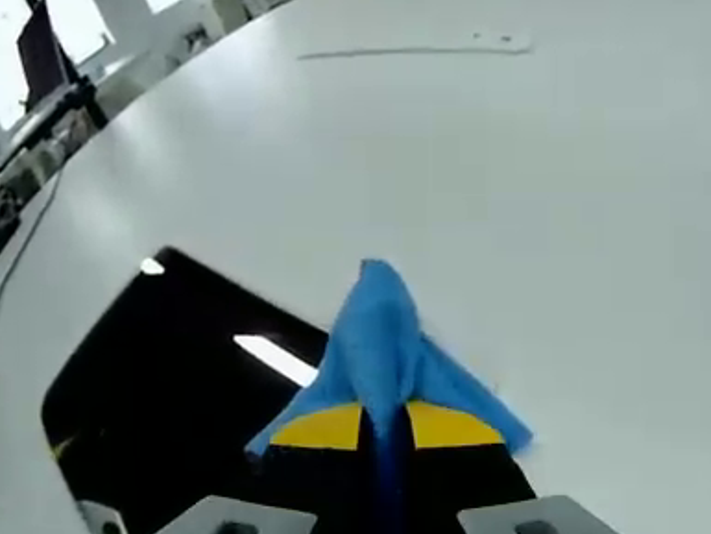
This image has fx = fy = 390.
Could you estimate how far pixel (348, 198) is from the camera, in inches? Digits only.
8.9
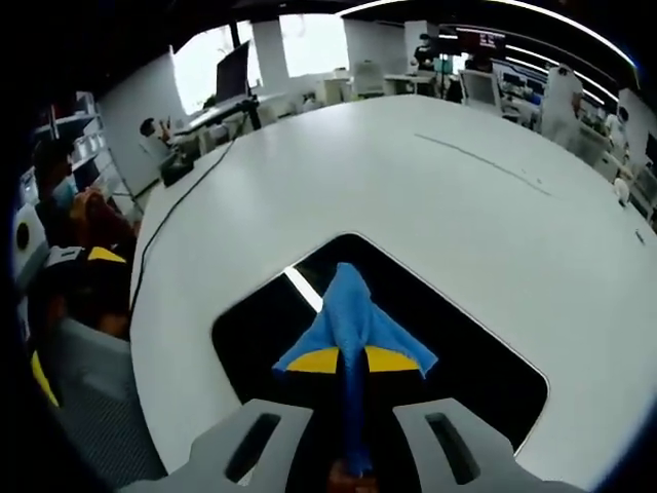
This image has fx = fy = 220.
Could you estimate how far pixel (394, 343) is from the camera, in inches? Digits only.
4.4
